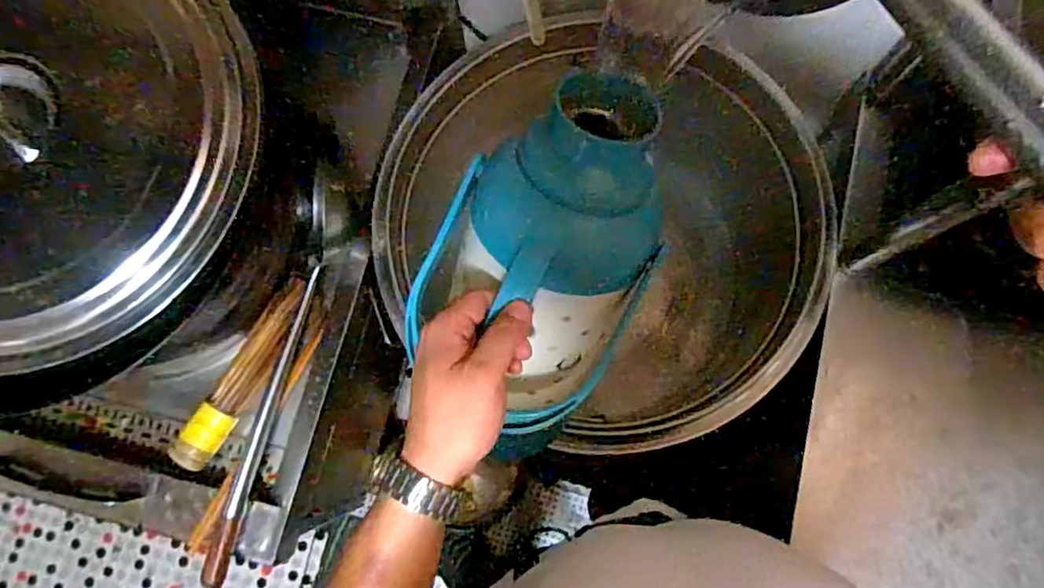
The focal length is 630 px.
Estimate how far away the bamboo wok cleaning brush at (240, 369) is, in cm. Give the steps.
Edge pixels: (305, 283), (178, 465)
True size across the view ≈ 28.4 cm
Apparent size = sqrt((305 - 178)^2 + (465 - 283)^2) = 222 px
Distance from the camera = focal length * true size / apparent size = 630 * 28.4 / 222 = 80.6 cm
